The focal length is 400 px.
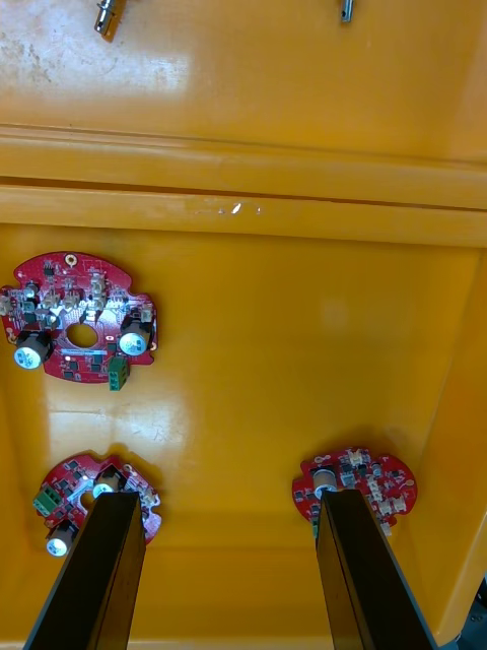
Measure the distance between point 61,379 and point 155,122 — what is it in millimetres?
169

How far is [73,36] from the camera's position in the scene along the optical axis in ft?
0.626

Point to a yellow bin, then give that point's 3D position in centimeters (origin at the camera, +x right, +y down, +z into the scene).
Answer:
(253,193), at (0.8, -4.9, 16.1)

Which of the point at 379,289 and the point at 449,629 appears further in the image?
the point at 449,629

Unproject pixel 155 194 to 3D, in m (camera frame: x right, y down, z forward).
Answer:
(-0.031, -0.048, 0.159)

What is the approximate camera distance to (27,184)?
0.512 ft

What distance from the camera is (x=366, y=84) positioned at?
0.669 ft

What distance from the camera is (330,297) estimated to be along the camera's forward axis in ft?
0.809

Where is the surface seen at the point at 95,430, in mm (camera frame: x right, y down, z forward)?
(-96, 80, 276)

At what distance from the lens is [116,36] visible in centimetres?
19.2

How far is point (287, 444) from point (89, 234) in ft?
0.637

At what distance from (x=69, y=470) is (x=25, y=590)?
9.6 cm

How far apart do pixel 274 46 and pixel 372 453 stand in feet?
0.878

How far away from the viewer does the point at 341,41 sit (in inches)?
7.72

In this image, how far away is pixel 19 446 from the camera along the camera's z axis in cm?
28.0

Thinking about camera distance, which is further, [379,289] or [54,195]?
[379,289]

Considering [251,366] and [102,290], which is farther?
[251,366]

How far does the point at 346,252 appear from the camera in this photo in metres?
0.236
